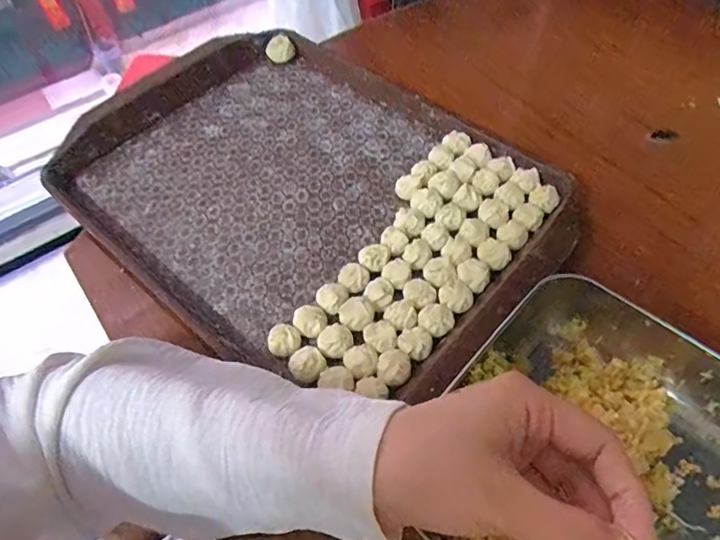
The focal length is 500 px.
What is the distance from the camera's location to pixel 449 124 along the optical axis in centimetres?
47.5

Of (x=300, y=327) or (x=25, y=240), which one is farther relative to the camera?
(x=25, y=240)

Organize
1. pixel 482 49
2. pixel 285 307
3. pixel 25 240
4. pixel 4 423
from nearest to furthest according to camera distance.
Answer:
pixel 4 423 → pixel 285 307 → pixel 482 49 → pixel 25 240

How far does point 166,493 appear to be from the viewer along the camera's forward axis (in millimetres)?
264

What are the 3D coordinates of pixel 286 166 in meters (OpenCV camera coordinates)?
(-0.066, -0.093, 0.454)

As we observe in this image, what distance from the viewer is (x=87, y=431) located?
0.893 feet

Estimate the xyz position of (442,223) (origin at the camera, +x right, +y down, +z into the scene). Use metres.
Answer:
(0.066, -0.037, 0.402)

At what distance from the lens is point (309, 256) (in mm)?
402

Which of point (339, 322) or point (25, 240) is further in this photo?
point (25, 240)

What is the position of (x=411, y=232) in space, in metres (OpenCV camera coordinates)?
(0.041, -0.030, 0.401)

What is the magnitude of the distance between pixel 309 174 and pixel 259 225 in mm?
69

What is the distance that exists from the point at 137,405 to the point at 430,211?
257 millimetres

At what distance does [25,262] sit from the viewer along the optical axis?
1465 millimetres

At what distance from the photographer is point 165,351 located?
33.2 centimetres

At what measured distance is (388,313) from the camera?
0.36m

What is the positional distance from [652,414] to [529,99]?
1.903 feet

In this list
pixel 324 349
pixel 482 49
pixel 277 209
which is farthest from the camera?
pixel 482 49

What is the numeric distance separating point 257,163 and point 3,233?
4.258 ft

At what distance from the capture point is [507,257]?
38.5 centimetres

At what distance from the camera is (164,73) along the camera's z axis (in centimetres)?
51.7

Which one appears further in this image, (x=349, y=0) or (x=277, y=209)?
(x=349, y=0)

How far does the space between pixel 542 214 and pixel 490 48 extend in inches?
16.39

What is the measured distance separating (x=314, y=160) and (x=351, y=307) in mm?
168
